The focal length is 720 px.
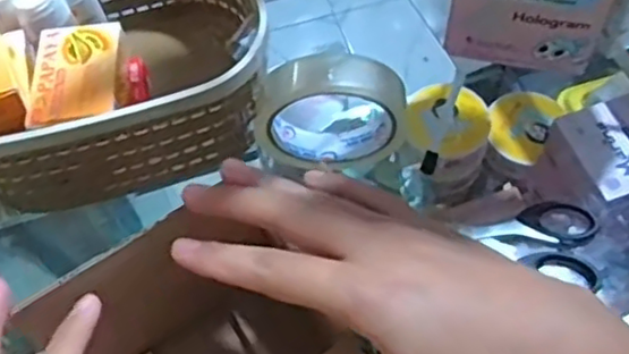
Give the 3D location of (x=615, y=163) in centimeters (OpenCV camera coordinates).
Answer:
(22.3, -1.1, 53.3)

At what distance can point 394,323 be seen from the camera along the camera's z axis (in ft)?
0.97

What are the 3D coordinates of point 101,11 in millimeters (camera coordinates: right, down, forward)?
(-154, -120, 507)

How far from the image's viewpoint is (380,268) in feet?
1.01

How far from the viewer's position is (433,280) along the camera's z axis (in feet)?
0.99

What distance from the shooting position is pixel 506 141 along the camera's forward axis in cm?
67.2

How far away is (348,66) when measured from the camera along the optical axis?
417 mm

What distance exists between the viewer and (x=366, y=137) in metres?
0.48

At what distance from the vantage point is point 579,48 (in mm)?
394

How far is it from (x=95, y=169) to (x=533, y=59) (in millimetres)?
271

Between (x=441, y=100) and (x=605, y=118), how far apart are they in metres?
0.16

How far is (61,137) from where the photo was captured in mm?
412

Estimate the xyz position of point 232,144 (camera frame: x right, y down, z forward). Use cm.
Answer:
(-5.3, -2.2, 46.7)

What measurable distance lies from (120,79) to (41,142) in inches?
2.66

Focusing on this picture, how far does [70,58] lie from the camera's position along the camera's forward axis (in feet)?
1.42
